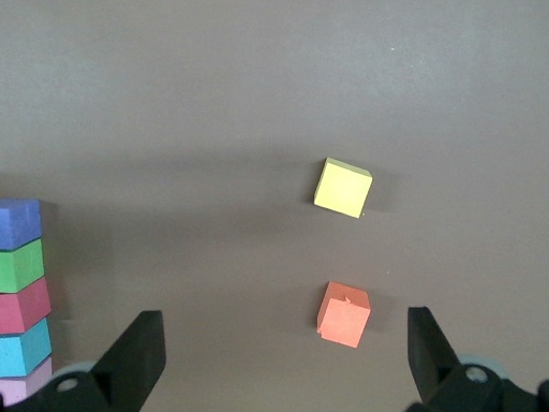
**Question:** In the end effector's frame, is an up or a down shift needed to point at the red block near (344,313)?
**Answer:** down

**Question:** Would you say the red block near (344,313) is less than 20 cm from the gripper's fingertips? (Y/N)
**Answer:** N

